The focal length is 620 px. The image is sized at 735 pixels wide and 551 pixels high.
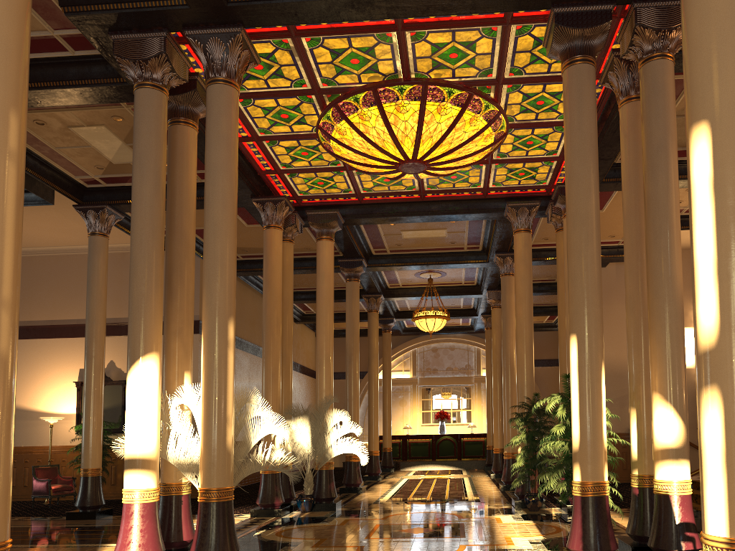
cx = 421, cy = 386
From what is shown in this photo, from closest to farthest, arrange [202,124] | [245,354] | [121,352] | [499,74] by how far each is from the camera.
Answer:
1. [499,74]
2. [202,124]
3. [121,352]
4. [245,354]

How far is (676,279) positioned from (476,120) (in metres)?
4.17

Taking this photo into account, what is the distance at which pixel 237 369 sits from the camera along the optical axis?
59.3ft

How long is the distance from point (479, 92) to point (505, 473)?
9.23 m

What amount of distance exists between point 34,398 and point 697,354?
1645cm

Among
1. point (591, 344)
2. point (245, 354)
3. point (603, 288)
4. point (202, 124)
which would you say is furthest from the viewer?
point (245, 354)

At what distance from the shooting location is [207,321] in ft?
21.9

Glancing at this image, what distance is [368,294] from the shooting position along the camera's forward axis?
19.8 meters

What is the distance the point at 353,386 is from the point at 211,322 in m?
9.04

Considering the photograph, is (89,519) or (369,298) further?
(369,298)

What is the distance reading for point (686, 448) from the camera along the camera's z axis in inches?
248

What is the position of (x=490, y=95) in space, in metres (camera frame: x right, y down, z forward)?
(0.99, -4.11, 8.81)

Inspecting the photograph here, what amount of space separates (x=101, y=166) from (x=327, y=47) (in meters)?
5.45

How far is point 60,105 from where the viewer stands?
8.31 m

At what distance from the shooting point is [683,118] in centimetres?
961

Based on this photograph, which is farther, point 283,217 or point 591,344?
point 283,217

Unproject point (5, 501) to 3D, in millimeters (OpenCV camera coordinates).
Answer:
(-2174, 608, 3312)

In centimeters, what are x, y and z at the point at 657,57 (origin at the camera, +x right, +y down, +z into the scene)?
(248, -347, 657)

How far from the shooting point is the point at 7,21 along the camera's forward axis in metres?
3.41

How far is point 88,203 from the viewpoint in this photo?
11.9 metres

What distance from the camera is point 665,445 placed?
6303 mm

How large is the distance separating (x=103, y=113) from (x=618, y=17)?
717 cm

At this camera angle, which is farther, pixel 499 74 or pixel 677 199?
pixel 499 74
